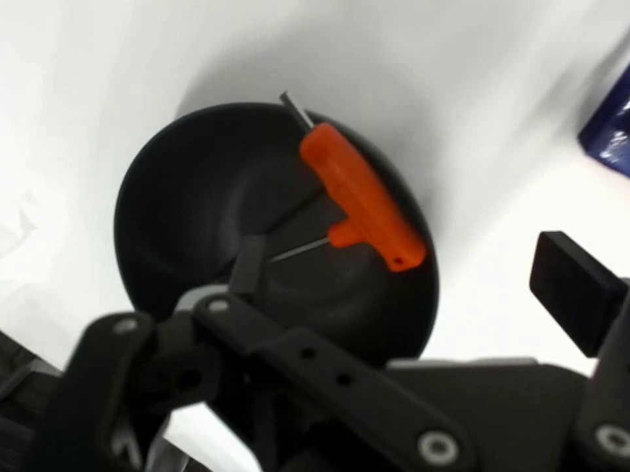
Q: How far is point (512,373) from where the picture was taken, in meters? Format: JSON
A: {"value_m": 0.090}
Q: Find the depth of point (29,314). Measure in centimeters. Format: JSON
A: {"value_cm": 39.5}
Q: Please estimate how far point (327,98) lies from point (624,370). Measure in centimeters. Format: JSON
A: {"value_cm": 22.1}
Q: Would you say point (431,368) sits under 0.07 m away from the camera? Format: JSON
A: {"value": false}
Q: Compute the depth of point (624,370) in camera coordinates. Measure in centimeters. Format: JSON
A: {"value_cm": 8.1}
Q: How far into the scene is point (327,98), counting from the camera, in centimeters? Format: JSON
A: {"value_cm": 27.2}
